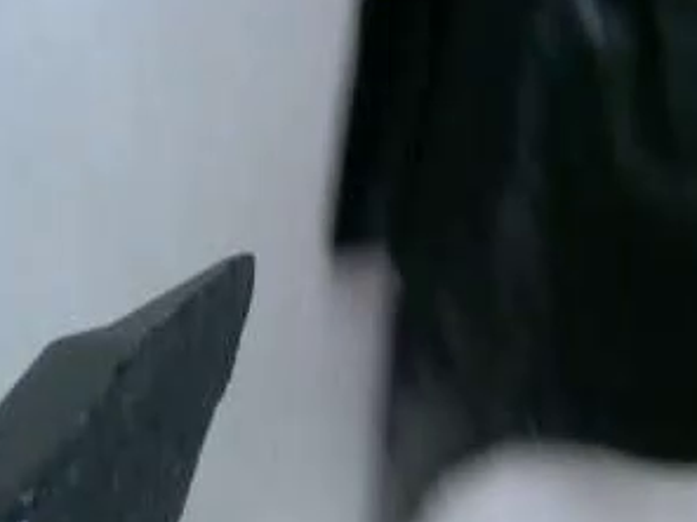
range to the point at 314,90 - 390 millimetres.
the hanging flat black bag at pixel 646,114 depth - 383 millimetres.
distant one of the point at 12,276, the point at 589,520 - The point at 589,520.
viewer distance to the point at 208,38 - 378 millimetres.
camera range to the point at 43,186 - 382 millimetres.
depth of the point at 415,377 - 429 millimetres.
